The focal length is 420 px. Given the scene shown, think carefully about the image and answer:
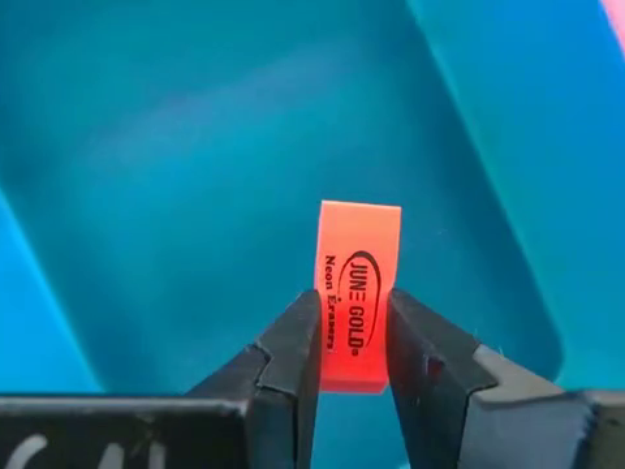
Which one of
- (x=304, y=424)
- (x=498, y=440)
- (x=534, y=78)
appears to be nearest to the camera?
(x=498, y=440)

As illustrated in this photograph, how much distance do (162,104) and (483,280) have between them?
5.44 inches

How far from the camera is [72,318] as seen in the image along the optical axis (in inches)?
6.04

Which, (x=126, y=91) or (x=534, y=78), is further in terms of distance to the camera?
(x=126, y=91)

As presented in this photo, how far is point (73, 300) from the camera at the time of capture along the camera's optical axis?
15.4cm

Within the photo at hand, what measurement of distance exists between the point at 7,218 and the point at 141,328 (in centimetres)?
6.1

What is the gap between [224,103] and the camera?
0.513 ft

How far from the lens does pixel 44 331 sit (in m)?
0.148

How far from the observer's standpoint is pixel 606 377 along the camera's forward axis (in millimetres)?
150

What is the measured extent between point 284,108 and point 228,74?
0.079 feet

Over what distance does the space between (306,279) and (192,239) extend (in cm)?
4.5

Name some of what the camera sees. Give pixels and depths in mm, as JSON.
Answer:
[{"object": "shallow blue rectangular plastic bin", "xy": [134, 196], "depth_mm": 155}, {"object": "small orange-red rectangular eraser", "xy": [357, 293], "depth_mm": 101}]

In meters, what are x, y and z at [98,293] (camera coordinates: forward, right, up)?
(0.154, -0.078, -0.022)

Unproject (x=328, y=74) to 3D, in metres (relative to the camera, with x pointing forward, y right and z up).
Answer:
(0.159, 0.006, 0.060)

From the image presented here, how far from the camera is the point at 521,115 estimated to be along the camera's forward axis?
13.6cm

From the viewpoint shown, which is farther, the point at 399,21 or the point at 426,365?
the point at 399,21

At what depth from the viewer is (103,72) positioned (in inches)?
6.06

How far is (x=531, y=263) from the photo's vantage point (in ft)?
0.529
